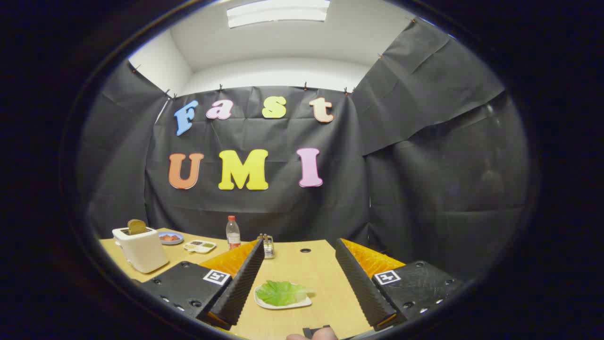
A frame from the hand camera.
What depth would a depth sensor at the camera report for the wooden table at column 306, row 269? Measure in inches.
18.5 inches
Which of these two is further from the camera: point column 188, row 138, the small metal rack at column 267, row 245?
Point column 188, row 138
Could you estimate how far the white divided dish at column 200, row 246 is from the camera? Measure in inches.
21.3 inches
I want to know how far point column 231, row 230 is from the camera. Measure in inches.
22.1 inches
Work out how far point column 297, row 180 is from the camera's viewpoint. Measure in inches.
41.3 inches
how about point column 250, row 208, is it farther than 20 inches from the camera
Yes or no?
Yes
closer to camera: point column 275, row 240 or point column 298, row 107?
Point column 275, row 240
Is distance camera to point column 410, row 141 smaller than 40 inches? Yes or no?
Yes
